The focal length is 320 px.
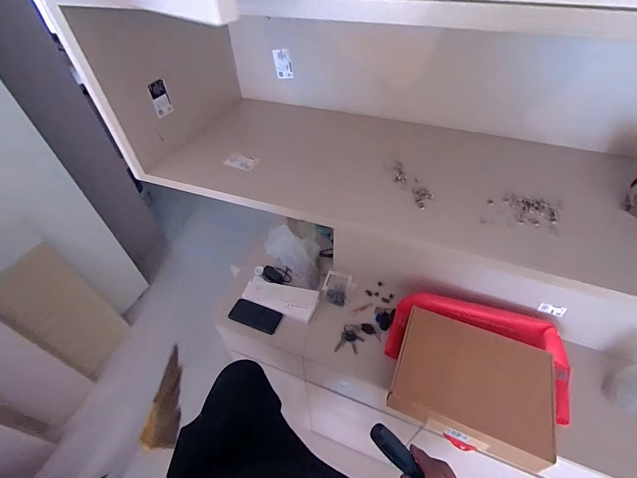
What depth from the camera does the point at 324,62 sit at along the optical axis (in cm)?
72.4

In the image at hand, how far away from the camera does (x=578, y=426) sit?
35.49 inches

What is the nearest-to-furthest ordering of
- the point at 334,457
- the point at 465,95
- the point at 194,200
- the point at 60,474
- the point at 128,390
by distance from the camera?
the point at 465,95, the point at 334,457, the point at 60,474, the point at 128,390, the point at 194,200

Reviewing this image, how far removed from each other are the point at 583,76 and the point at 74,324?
7.478ft

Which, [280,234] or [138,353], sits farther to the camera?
[138,353]

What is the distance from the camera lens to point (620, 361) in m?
0.821

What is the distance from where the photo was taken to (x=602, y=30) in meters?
0.527

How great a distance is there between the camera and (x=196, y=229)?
2.368 m

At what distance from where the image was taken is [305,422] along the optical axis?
3.993ft

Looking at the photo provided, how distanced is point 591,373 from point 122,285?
92.58 inches

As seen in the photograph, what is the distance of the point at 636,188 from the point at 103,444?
7.767 feet

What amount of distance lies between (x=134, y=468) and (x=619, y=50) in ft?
8.030

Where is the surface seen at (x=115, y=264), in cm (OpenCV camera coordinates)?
(-125.2, 15.6, 194.9)

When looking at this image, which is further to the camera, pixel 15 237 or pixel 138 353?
pixel 138 353

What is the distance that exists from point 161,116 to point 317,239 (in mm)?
718

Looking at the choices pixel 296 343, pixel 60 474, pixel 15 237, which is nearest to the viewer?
pixel 296 343

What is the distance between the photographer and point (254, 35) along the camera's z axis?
67.5 centimetres

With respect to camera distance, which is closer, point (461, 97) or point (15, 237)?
point (461, 97)

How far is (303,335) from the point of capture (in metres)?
1.036

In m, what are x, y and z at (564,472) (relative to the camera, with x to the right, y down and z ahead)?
(0.679, 0.645, 0.874)

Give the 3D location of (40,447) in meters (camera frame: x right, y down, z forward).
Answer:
(-1.115, 0.835, 1.266)

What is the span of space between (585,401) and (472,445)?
0.409 m

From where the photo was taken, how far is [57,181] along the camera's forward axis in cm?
150.1
